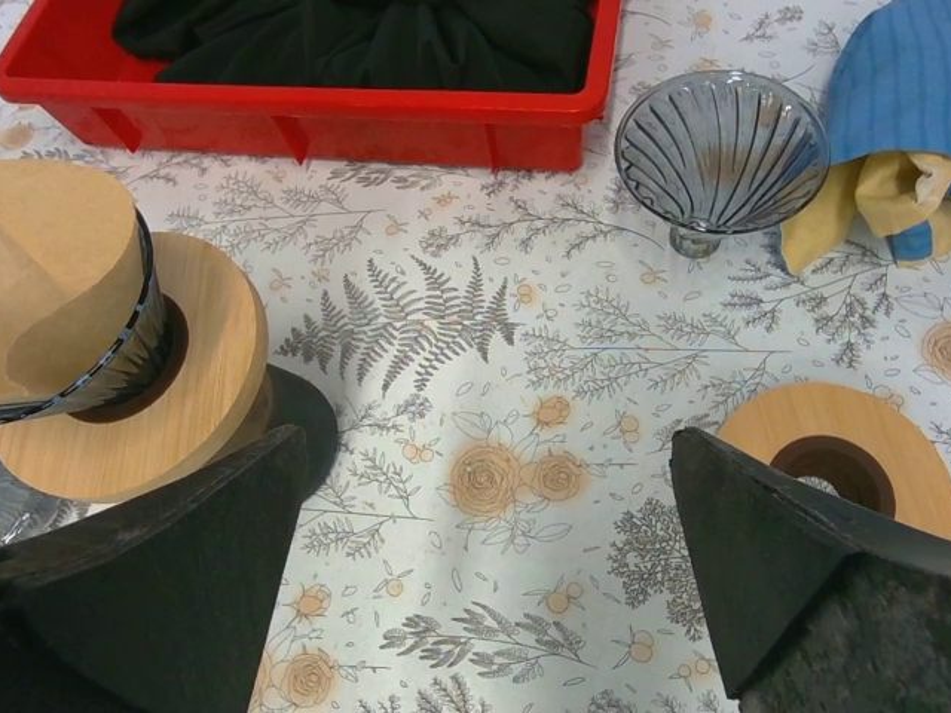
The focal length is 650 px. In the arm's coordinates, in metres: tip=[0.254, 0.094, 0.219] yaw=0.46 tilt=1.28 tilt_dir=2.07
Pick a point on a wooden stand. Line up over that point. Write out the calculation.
Wooden stand: at (88, 456)
Where the gripper would land: (548, 555)
Error right in the picture ~ -0.168 m
Error up in the picture ~ 0.023 m
Picture right, in the arm's axes = (cos(yaw), sin(yaw)) = (cos(0.46), sin(0.46)) = (0.896, 0.444)
Picture up, in the arm's axes = (-sin(yaw), cos(yaw)) = (-0.444, 0.896)
Move = error right * picture right + error up * picture up = -0.168 * (0.896, 0.444) + 0.023 * (-0.444, 0.896) = (-0.161, -0.054) m
Target = tip + move = (0.254, 0.094) + (-0.161, -0.054) = (0.093, 0.040) m
Distance to move = sqrt((-0.161)**2 + (-0.054)**2) = 0.170 m
Lined up before moving (within 0.02 m)? 0.170 >= 0.02, so no
